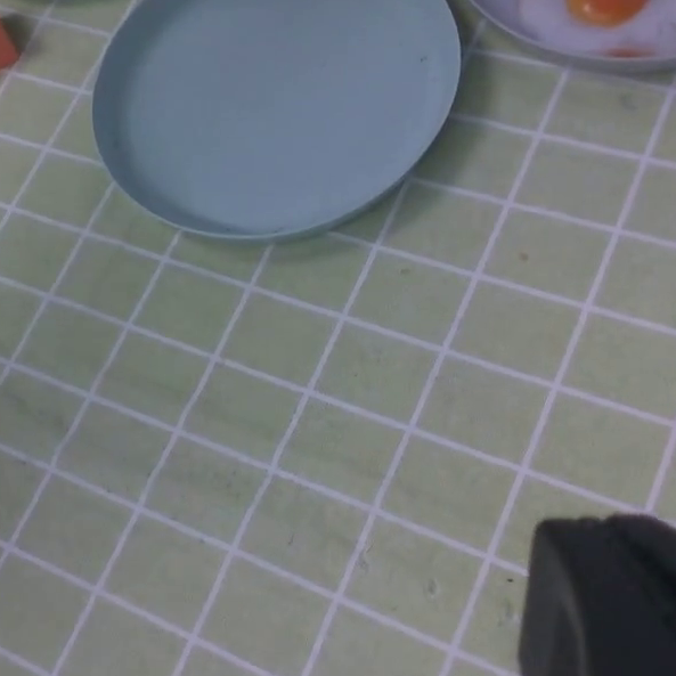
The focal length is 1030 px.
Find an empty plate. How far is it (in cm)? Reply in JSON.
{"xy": [278, 90], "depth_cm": 54.0}
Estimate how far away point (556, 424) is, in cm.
43.3
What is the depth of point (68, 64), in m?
0.588
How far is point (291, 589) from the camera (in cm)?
42.9
